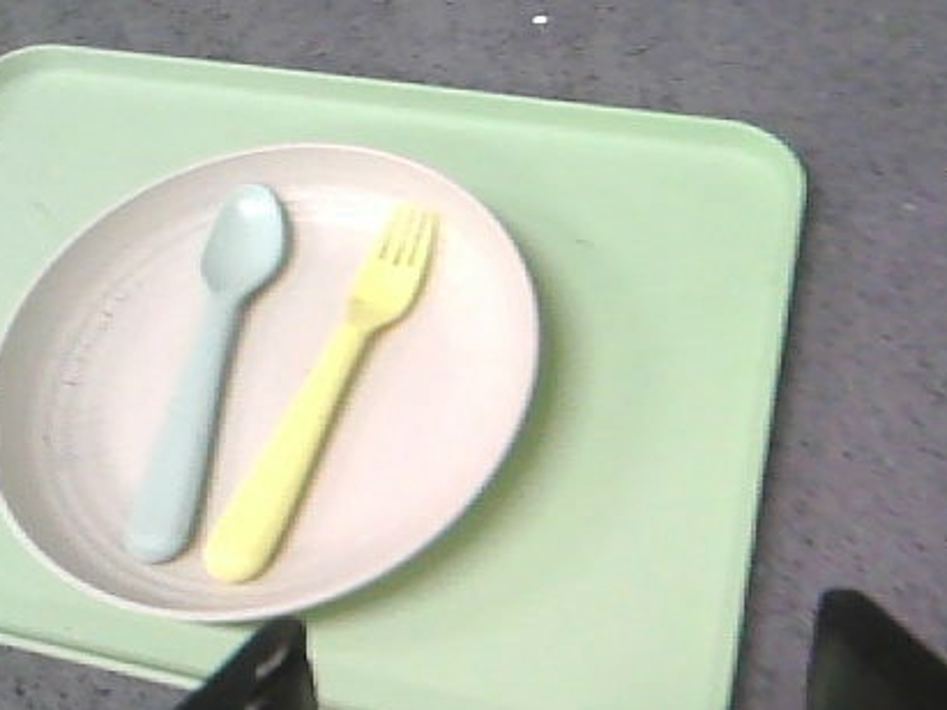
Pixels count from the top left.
The cream plate @ column 445, row 409 stays where it is. Does the pale blue spoon @ column 208, row 372 need to be moved left or right to reach it? Format: JSON
Answer:
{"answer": "right"}
Is the direct distance between the yellow fork @ column 316, row 418 and the gripper's fingertips over 70cm? Format: JSON
Answer:
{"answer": false}
